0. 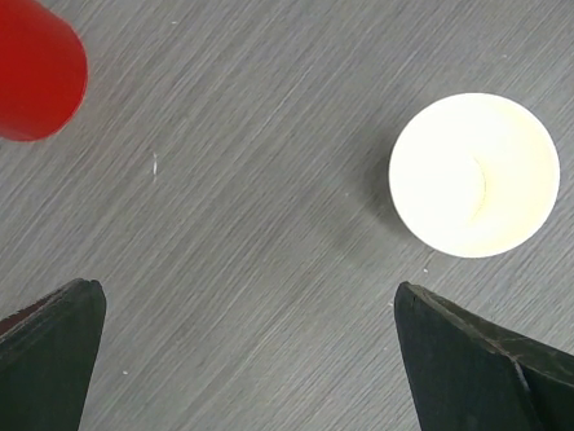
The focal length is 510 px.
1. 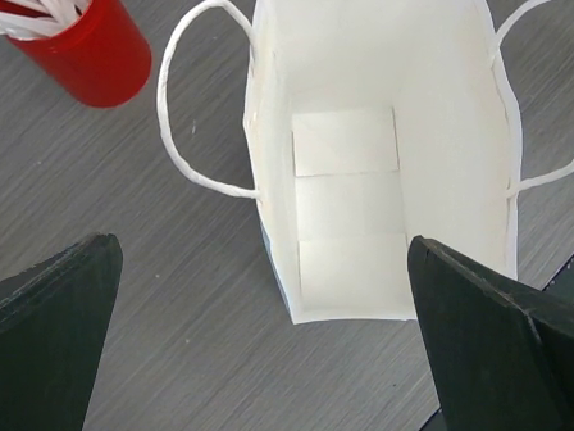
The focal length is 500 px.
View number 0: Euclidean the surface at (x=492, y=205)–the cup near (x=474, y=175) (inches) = 1.3
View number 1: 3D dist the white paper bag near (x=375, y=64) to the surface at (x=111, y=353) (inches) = 14.9
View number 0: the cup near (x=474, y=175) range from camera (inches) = 14.2
